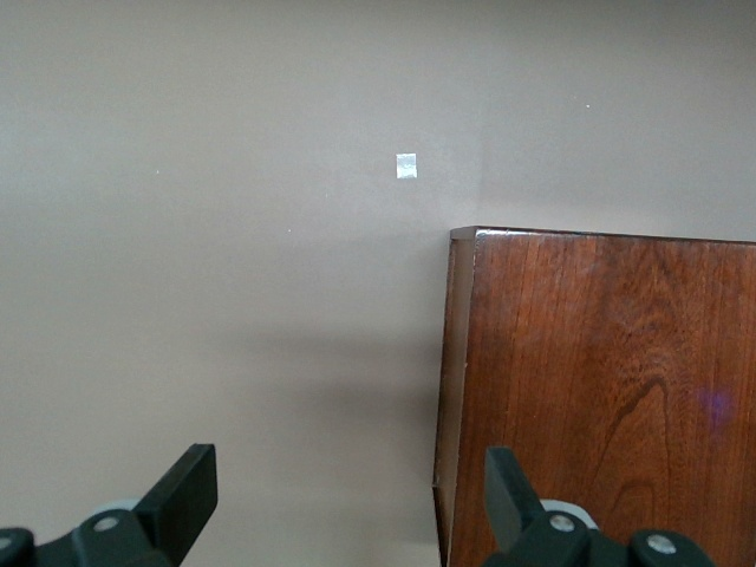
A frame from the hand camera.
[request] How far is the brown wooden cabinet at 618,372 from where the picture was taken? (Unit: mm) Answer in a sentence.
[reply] It's 369 mm away.
